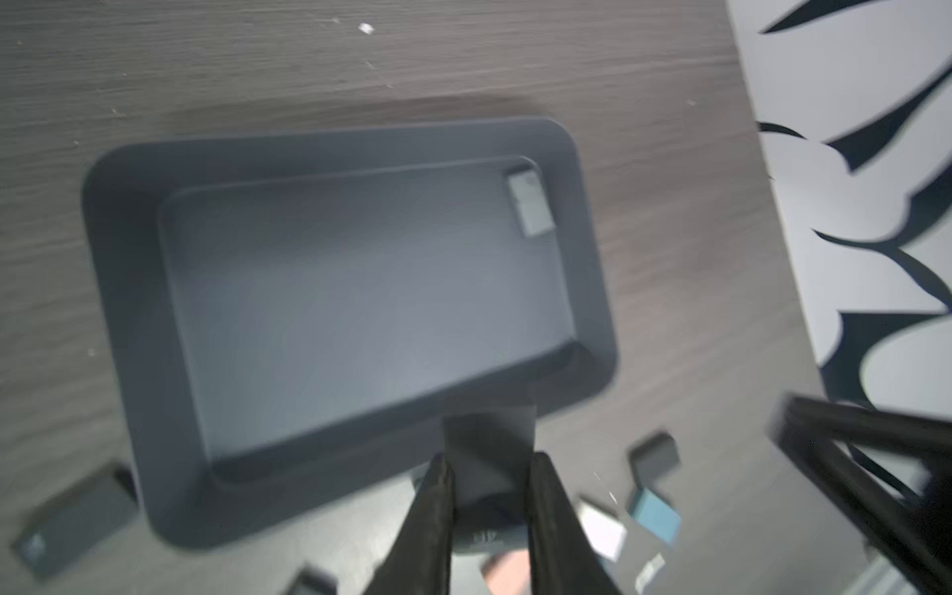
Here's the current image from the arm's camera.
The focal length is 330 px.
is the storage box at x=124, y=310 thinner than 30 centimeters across Yep.
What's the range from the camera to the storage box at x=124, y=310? 0.162 meters.
